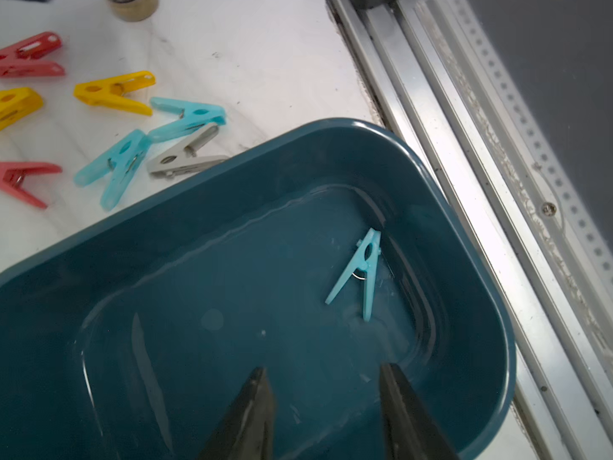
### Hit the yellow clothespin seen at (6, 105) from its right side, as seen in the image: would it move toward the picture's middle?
no

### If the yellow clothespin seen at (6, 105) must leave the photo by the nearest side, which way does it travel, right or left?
left

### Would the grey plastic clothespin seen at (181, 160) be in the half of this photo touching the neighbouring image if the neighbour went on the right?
no

